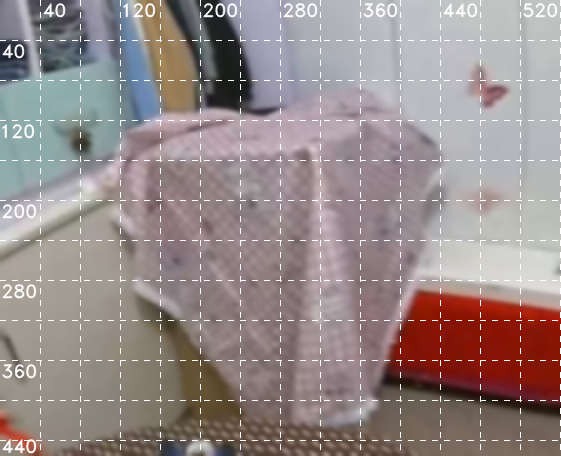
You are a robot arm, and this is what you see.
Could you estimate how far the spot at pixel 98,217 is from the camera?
approx. 104 cm
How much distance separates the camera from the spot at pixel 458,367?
approx. 135 cm
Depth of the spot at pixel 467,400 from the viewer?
approx. 140 cm
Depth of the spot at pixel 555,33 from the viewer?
approx. 125 cm
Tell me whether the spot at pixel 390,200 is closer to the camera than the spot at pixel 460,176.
yes
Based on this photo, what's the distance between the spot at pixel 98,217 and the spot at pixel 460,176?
approx. 108 cm
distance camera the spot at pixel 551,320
approx. 120 cm
